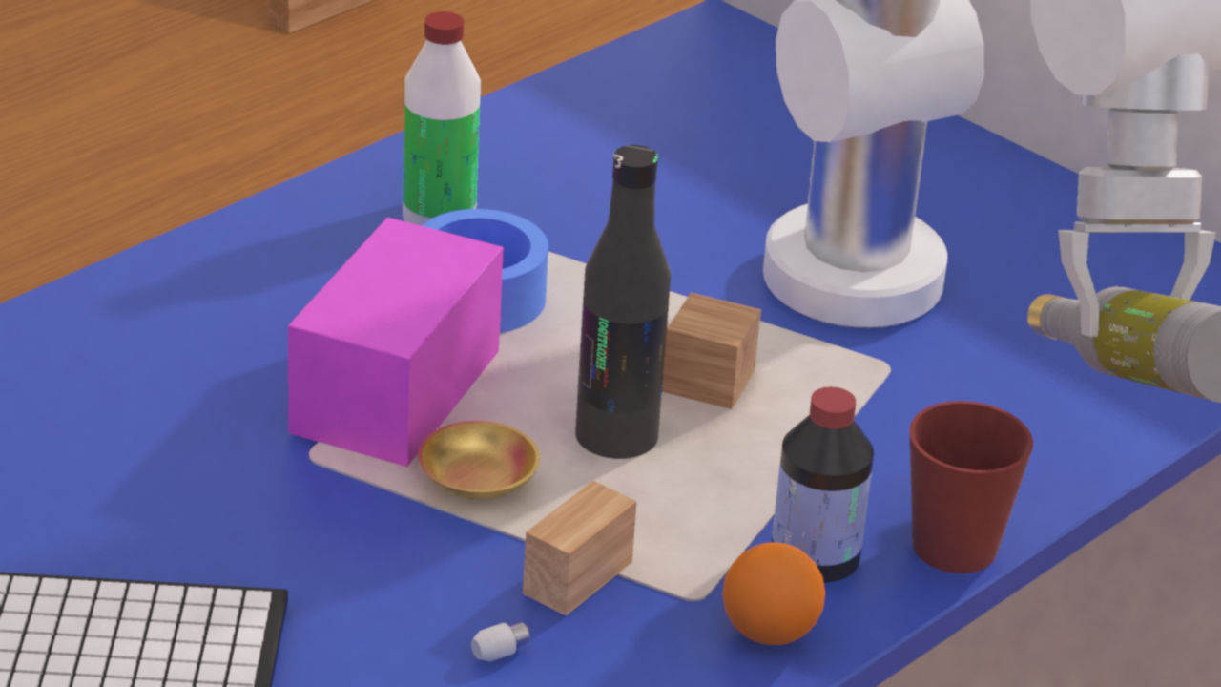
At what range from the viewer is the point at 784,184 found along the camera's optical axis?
242.3 cm

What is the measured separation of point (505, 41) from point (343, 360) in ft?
7.40

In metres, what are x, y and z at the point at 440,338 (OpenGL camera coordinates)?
(-0.119, 0.004, -2.061)

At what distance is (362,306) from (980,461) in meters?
0.44

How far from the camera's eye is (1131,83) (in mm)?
1917

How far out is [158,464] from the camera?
2056 millimetres

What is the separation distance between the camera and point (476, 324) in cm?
212.7

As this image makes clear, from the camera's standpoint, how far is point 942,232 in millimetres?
2374

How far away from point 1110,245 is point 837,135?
0.33 m

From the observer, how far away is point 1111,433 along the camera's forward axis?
2.15 metres

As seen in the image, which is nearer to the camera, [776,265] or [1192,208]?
[1192,208]

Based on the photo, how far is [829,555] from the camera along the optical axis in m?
1.97

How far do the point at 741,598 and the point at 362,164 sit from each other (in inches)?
26.38

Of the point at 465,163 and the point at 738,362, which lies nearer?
the point at 738,362

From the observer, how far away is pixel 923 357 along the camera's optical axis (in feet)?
7.29

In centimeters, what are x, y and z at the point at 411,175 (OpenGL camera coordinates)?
(-15.6, 13.2, -230.9)

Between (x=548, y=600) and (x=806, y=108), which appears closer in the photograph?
(x=548, y=600)
